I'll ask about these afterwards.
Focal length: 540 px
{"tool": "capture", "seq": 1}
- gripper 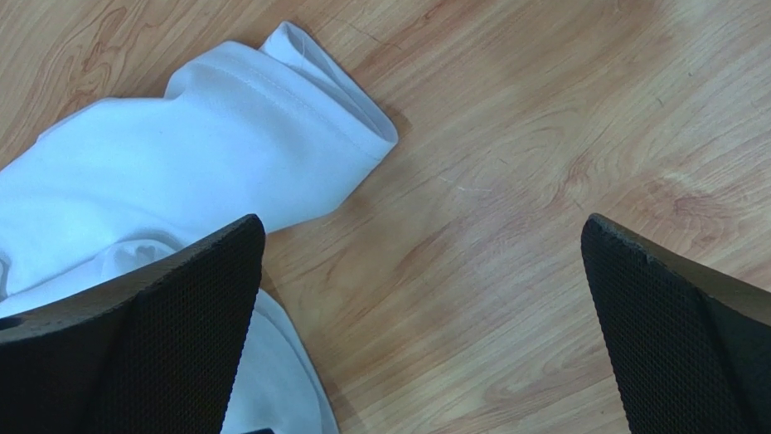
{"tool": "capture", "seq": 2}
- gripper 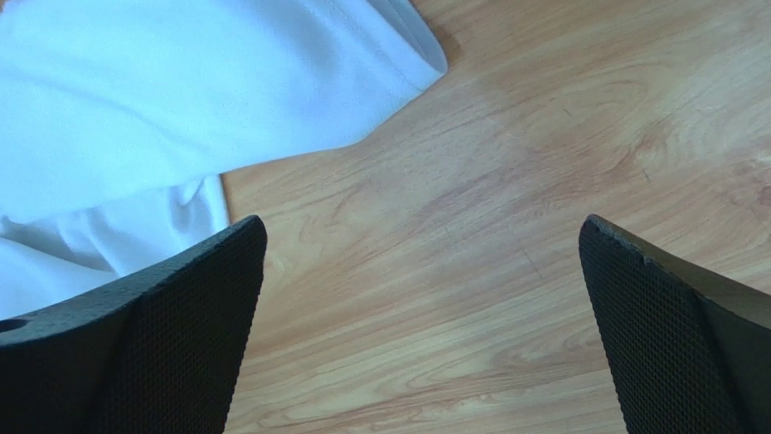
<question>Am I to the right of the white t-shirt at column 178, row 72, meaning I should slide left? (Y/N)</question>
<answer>Y</answer>
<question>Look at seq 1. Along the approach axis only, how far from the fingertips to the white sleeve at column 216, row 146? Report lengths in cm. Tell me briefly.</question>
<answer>The white sleeve at column 216, row 146: 9.2 cm.</answer>
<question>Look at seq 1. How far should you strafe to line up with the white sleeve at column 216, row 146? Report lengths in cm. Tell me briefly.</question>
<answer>10.6 cm left, more or less.</answer>
